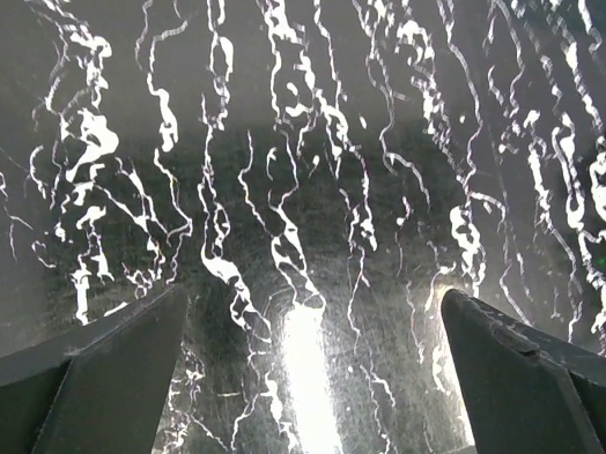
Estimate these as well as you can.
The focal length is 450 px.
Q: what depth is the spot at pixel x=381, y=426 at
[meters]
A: 0.350
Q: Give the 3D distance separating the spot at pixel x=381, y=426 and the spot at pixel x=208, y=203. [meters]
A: 0.223
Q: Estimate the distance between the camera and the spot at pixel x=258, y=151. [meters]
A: 0.379
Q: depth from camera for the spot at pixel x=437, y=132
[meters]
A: 0.420
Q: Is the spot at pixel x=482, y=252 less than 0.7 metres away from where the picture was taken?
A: Yes.
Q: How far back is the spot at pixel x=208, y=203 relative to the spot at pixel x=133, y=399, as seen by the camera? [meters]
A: 0.252
